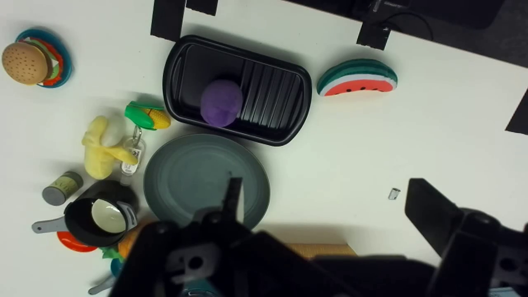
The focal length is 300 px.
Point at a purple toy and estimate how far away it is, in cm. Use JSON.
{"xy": [221, 103], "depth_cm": 49.9}
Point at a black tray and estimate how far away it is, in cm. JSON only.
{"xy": [272, 100], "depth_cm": 54.6}
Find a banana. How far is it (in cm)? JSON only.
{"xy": [98, 163], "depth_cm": 54.4}
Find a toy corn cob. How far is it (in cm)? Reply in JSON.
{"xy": [147, 116], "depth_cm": 53.5}
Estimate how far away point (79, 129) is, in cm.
58.9
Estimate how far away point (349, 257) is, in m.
0.099
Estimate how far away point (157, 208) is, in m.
0.634
